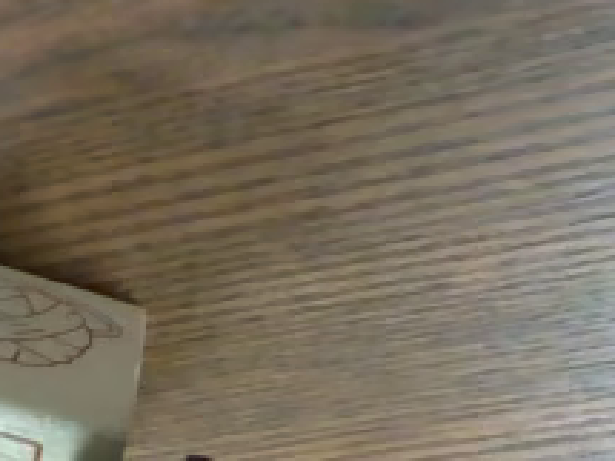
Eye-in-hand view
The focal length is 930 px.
camera range to point (67, 15): 4 inches
point (90, 181) depth estimate: 4 inches
farther from viewpoint point (473, 345) vs point (95, 399): point (473, 345)
